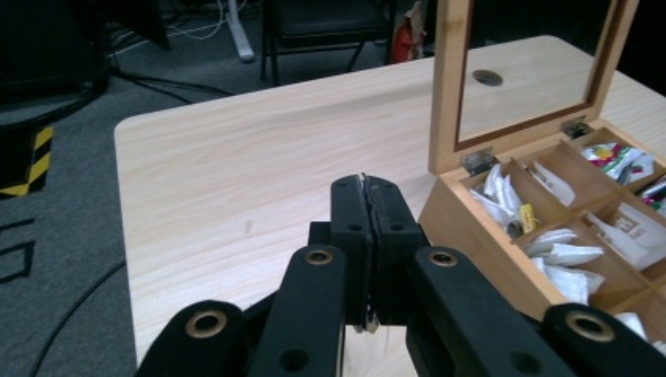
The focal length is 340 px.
Report the depth difference of pixel (168, 19) with respect to pixel (324, 161).
A. 2314mm
B. 1595mm
Answer:
B
Identify the one closer to the camera: pixel (145, 242) or pixel (57, 128).
A. pixel (57, 128)
B. pixel (145, 242)
Answer:
B
quick check: pixel (88, 263) or pixel (51, 43) closer to cam?
A. pixel (51, 43)
B. pixel (88, 263)
Answer:
B
What's the depth to pixel (410, 234)?
A. 26mm
B. 15mm
C. 81mm
D. 46mm
Answer:
C
What's the straight distance from pixel (51, 43) over to pixel (168, 19)?
A. 279mm
B. 483mm
C. 839mm
Answer:
C
